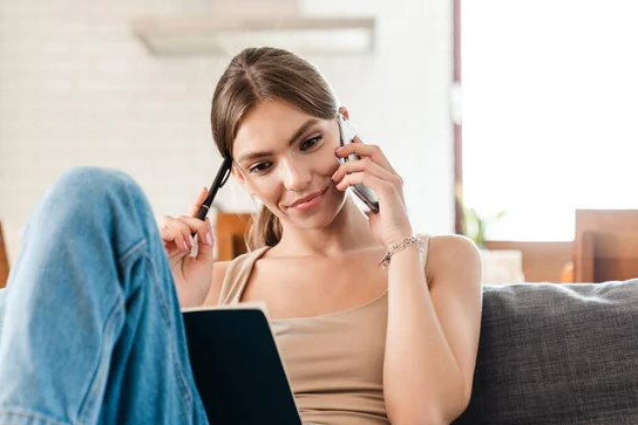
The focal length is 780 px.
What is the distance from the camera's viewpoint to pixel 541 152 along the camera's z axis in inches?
176

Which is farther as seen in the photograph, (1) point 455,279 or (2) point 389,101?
(2) point 389,101

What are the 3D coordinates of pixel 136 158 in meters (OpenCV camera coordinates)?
(-1.05, -0.31, 4.51)

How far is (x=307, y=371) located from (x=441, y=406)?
0.78 ft

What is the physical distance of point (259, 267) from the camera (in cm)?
157

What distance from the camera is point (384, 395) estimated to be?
1.25 meters

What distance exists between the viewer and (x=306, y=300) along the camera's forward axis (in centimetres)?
145

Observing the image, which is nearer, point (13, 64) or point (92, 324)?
point (92, 324)

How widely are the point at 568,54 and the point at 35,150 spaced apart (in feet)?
10.3

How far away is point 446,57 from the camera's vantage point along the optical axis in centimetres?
446

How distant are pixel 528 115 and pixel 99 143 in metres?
2.48

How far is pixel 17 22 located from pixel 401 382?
4.09 metres

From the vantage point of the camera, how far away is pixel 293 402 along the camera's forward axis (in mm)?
917

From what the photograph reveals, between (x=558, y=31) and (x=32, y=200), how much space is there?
3.22m

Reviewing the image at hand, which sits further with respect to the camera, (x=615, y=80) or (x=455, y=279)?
(x=615, y=80)

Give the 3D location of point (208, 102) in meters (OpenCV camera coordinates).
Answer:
(-0.62, -0.61, 4.37)

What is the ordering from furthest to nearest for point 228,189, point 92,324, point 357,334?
point 228,189 → point 357,334 → point 92,324

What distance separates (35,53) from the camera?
4562mm

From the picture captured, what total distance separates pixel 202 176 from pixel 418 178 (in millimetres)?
1236

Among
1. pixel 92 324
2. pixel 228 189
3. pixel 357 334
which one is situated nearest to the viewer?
pixel 92 324

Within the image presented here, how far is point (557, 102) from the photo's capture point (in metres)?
4.49

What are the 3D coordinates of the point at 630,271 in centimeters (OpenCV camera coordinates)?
(80, 15, 200)

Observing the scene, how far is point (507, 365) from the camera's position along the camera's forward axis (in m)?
1.36
